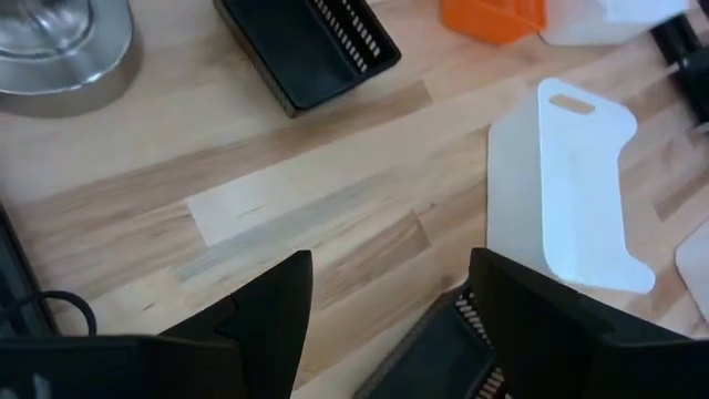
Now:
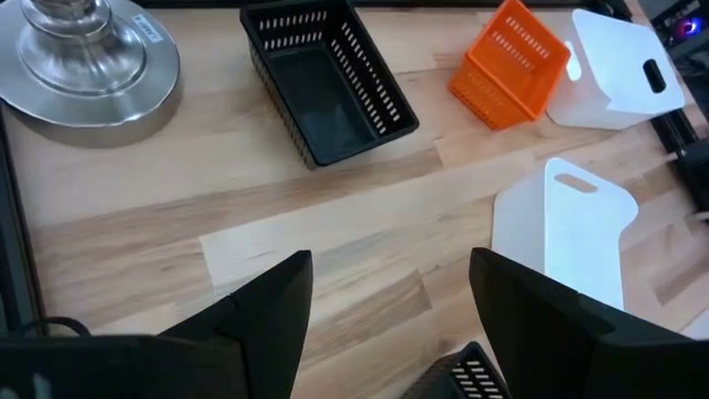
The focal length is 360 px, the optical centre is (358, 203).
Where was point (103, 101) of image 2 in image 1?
[56, 63]
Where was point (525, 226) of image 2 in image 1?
[521, 154]
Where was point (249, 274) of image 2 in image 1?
[242, 230]
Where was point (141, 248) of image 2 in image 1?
[127, 216]
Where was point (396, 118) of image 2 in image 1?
[376, 52]
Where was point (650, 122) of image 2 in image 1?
[650, 33]
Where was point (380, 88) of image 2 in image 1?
[356, 20]
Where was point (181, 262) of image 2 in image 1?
[170, 225]
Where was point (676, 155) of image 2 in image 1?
[677, 66]
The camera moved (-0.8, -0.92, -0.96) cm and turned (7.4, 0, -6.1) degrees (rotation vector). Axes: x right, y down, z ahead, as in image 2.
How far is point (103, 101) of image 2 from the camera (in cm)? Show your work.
Match in image 1: (56, 63)
Lens distortion: small
Without the rotation = (56, 63) rotated by (-7.4, 0, 6.1) degrees = (83, 85)
Parallax in x = 83 - 103 = -20 px
Pixels from centre = 83 - 358 = -275 px
Depth = (focal length * move right - pixels from centre * move ahead) / parallax = (360 * (-0.8) - (-275) * (-0.96)) / (-20) = (-288 - 264) / (-20) = -552 / (-20) = 27.6 cm
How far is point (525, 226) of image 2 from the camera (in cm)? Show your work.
Match in image 1: (521, 154)
Lens distortion: small
Without the rotation = (521, 154) rotated by (-7.4, 0, 6.1) degrees = (522, 218)
Parallax in y = 218 - 226 = -8 px, too small to triangulate
Depth by eye ~ 35.7 cm
